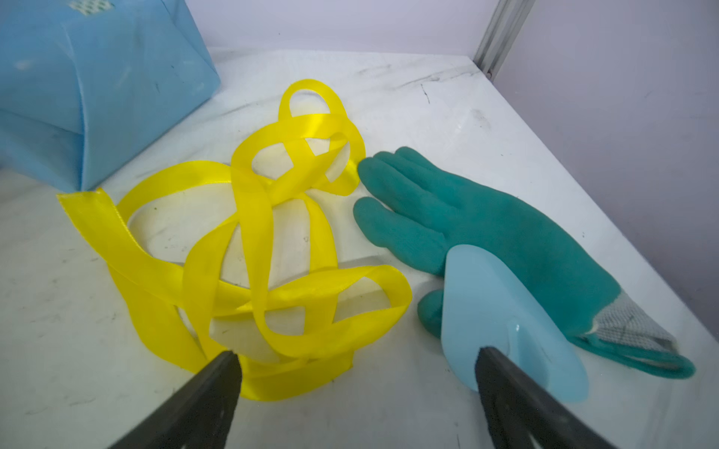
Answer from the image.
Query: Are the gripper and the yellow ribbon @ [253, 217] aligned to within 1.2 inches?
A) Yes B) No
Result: B
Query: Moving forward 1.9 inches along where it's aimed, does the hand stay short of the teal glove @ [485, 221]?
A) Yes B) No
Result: A
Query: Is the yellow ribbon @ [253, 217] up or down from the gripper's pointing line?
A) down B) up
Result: B
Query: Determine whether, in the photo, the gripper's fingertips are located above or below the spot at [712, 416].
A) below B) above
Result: B
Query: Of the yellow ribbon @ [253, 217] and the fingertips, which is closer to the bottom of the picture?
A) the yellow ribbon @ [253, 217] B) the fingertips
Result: B
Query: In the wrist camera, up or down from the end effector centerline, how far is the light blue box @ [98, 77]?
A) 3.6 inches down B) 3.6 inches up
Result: B
